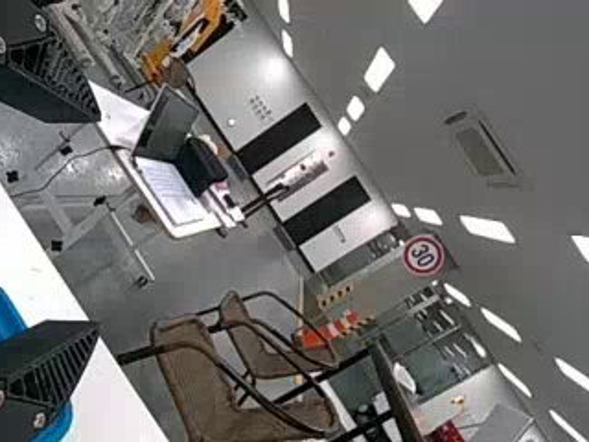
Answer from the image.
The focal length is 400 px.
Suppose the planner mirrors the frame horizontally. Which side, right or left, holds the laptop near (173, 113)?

Right

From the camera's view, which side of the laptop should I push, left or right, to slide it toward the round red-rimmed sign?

Left

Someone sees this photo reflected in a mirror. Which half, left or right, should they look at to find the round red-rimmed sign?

Left

